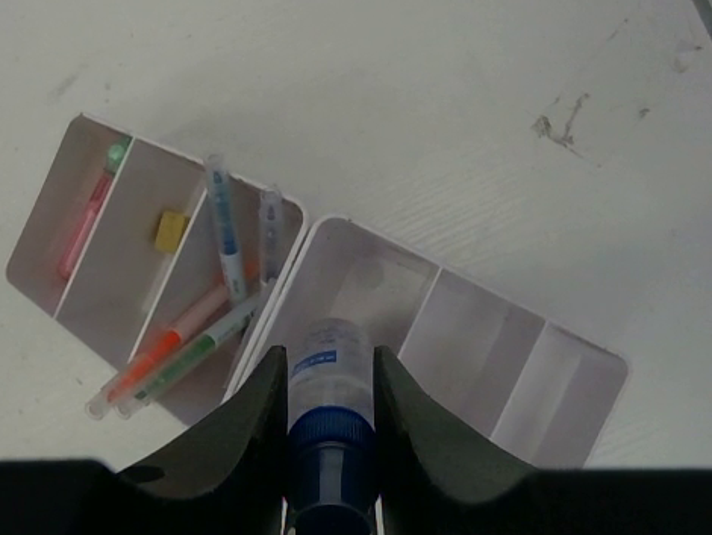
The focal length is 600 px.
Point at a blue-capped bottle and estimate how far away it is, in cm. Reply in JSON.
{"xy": [332, 482], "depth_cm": 10.6}
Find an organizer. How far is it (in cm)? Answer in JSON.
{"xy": [537, 388], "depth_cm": 33.4}
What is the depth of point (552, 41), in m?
0.341
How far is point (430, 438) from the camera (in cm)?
9.0
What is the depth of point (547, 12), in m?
0.341
